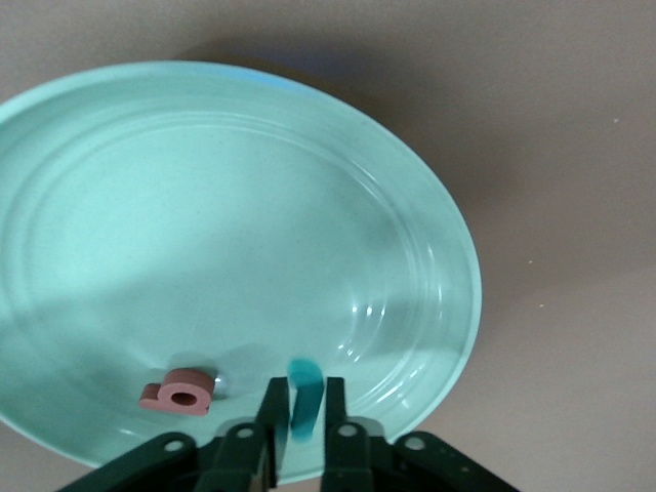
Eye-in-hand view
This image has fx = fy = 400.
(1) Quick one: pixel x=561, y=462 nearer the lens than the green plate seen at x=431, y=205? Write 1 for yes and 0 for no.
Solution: 0
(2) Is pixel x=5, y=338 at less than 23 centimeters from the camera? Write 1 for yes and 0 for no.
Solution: 1
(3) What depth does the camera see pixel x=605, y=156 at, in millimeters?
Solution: Approx. 153 millimeters.
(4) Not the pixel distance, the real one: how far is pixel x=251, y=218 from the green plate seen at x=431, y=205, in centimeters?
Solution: Approx. 6.6 centimeters.
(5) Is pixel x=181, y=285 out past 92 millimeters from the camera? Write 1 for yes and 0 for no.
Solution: 1
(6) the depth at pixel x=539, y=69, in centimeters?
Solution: Approx. 13.4 centimeters.
